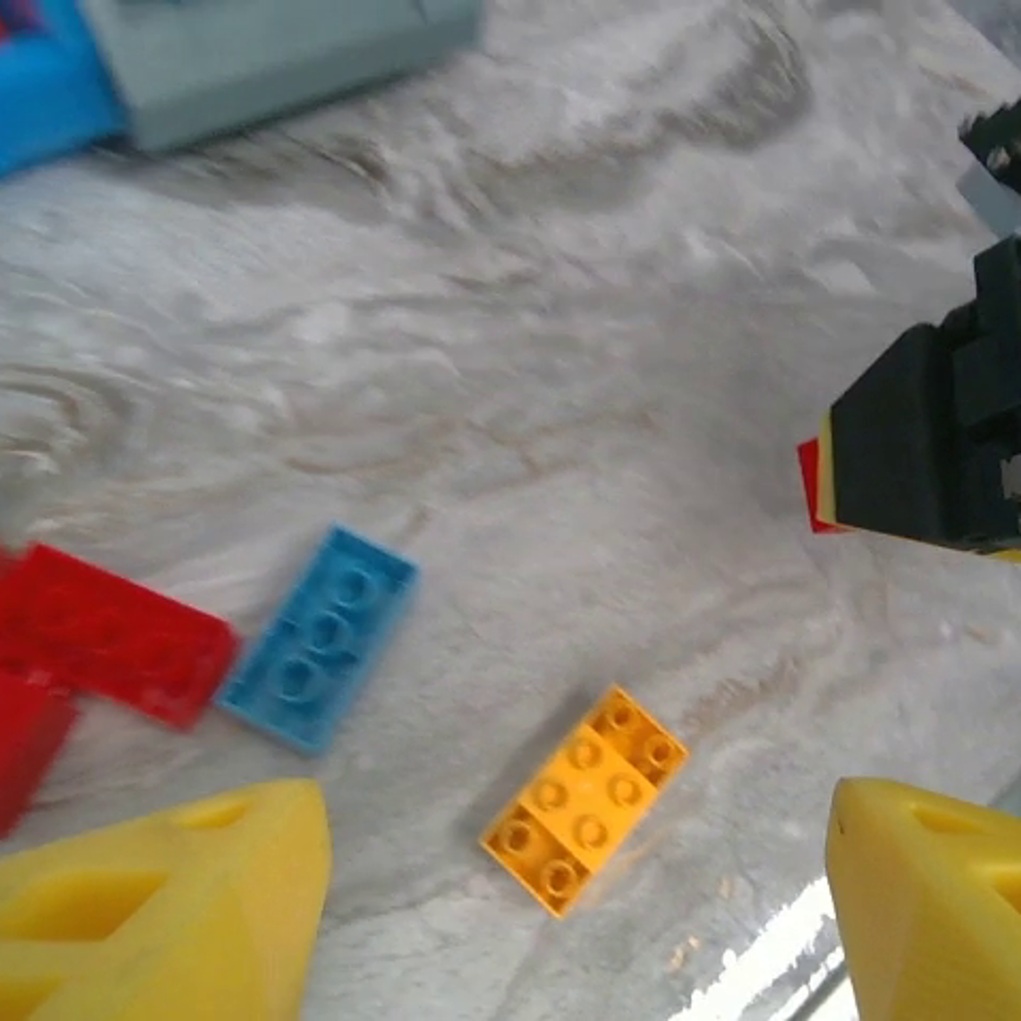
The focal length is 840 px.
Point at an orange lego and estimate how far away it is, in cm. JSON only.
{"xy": [583, 796], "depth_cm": 24.8}
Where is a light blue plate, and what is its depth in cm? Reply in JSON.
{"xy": [317, 639], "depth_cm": 25.1}
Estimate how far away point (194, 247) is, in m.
0.322
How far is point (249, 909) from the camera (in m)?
0.073
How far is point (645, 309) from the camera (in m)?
0.356
